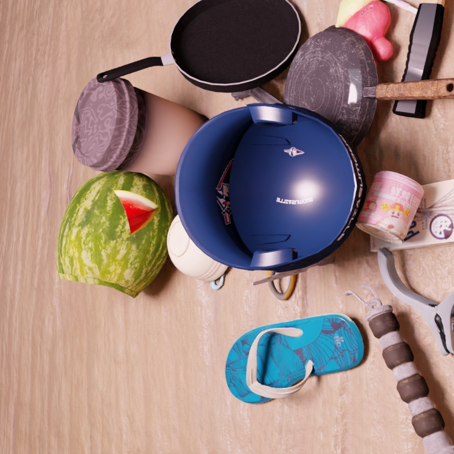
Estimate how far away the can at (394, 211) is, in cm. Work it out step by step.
Edges: (403, 174), (376, 238)
Physical size across the view ≈ 8.9 cm
Size in pixels = √((403 - 376)² + (238 - 174)²) = 69 px
Focal length ≈ 580 px
Depth = focal length × physical size / size in pixels = 580 × 8.9 / 69 = 74.8 cm
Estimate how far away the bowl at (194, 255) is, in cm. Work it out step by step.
Edges: (169, 227), (218, 279)
Physical size across the view ≈ 13.2 cm
Size in pixels = √((218 - 169)² + (279 - 227)²) = 71 px
Depth = focal length × physical size / size in pixels = 580 × 13.2 / 71 = 107.8 cm
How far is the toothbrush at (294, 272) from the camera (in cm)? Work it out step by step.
Edges: (252, 284), (335, 258)
Physical size across the view ≈ 12.4 cm
Size in pixels = √((335 - 252)² + (284 - 258)²) = 87 px
Depth = focal length × physical size / size in pixels = 580 × 12.4 / 87 = 82.7 cm
